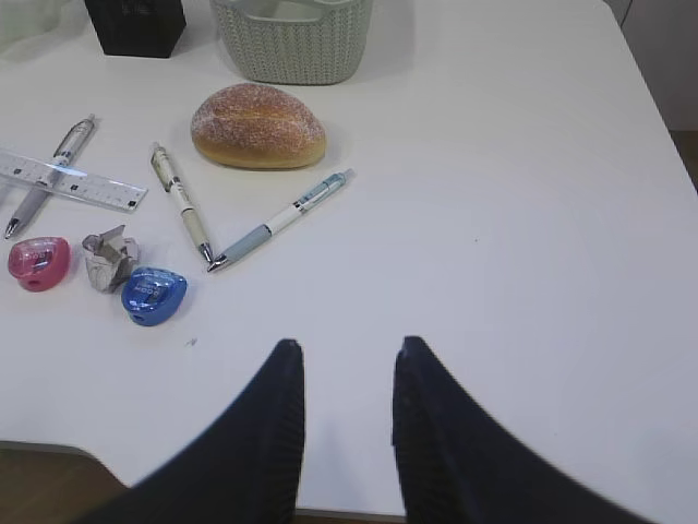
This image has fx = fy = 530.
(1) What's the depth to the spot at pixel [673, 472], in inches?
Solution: It's roughly 12.3 inches from the lens.
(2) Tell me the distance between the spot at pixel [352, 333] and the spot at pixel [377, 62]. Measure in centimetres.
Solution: I get 32.6 centimetres.
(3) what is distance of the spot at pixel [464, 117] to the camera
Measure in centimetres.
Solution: 51.5 centimetres.
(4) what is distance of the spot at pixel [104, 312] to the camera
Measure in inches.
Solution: I'd estimate 14.9 inches.
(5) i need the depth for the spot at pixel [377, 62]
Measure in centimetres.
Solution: Roughly 57.1 centimetres from the viewpoint.
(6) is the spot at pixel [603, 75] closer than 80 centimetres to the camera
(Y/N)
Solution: Y
